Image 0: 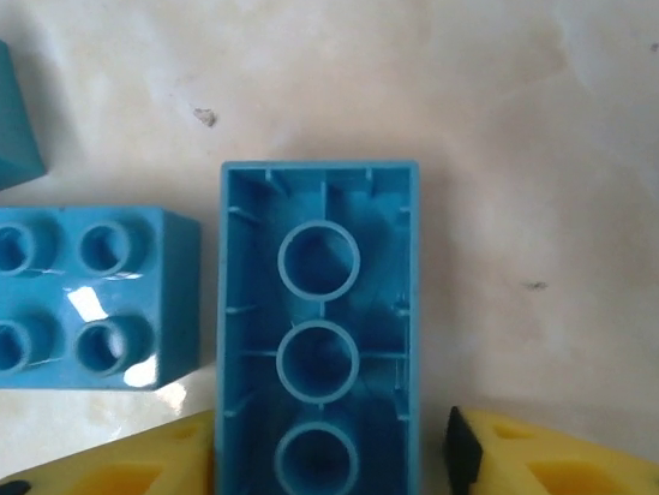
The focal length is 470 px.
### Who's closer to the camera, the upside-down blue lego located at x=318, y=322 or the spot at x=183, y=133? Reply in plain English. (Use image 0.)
The closer one is the upside-down blue lego located at x=318, y=322.

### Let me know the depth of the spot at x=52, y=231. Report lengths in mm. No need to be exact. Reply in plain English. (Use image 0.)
Its depth is about 82 mm.

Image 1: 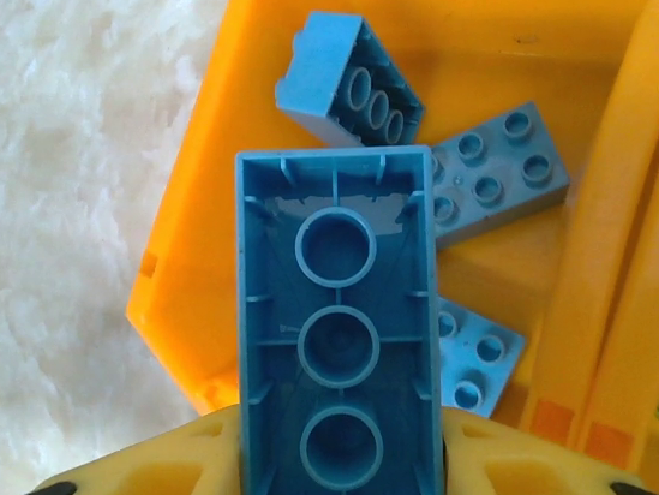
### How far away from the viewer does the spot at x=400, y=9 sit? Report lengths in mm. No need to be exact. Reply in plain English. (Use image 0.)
The depth is 101 mm.

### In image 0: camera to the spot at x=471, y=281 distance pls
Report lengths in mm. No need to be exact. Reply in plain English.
I'd estimate 95 mm.

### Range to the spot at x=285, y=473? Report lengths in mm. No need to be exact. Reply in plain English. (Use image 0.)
Roughly 75 mm.

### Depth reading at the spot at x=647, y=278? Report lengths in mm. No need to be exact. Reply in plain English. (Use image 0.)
Approximately 92 mm.

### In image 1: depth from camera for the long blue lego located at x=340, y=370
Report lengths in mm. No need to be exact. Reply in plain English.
Roughly 81 mm.

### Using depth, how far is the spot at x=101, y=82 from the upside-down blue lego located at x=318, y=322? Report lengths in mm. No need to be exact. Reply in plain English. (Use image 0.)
Straight line: 74 mm.

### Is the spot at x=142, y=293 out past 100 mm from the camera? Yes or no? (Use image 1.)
yes

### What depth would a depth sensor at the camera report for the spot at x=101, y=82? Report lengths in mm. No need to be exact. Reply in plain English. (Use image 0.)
About 104 mm from the camera.

